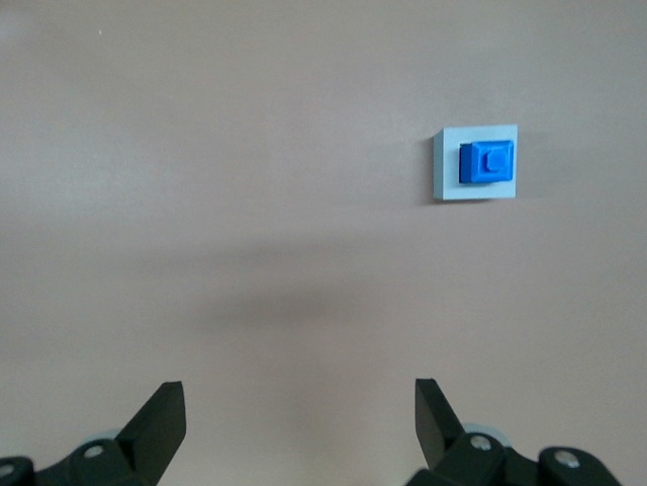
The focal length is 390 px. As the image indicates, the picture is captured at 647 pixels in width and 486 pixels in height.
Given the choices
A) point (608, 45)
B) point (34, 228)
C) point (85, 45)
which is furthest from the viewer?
point (34, 228)

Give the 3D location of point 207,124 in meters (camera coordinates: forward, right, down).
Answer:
(0.601, -0.186, -0.185)

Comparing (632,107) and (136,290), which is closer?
(632,107)

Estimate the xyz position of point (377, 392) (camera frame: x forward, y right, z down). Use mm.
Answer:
(637, 81, 244)

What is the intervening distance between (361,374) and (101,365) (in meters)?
0.46

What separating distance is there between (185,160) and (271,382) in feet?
1.27

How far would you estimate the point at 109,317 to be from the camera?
2.182ft

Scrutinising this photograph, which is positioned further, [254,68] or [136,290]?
[136,290]

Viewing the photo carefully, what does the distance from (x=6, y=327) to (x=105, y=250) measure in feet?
0.81

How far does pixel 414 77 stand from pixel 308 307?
383 mm

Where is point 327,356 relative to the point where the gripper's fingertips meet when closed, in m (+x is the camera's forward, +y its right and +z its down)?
(0.482, 0.008, 0.132)

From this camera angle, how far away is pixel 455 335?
61.1cm

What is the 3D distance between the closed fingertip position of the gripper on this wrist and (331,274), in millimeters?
462

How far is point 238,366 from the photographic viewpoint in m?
0.66

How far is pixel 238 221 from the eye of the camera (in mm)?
619

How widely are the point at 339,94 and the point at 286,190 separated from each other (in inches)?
6.42

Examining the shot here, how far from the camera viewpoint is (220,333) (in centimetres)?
64.9

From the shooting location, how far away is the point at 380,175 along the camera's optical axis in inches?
23.11

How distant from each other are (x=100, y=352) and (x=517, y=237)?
0.72 meters

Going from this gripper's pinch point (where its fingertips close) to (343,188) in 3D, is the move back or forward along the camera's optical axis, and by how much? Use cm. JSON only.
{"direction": "forward", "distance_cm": 44.0}

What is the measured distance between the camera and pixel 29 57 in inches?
24.12

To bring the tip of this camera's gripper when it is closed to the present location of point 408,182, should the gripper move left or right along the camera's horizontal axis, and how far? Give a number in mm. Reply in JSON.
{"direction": "right", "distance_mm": 131}

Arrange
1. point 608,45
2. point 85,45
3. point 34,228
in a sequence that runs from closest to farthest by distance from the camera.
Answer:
point 608,45 < point 85,45 < point 34,228

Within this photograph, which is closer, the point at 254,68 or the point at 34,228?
the point at 254,68

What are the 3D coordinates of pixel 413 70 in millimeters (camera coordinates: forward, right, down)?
(560, 124, -250)

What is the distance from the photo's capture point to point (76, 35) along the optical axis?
1.971ft

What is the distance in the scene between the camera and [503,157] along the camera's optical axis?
45.3cm
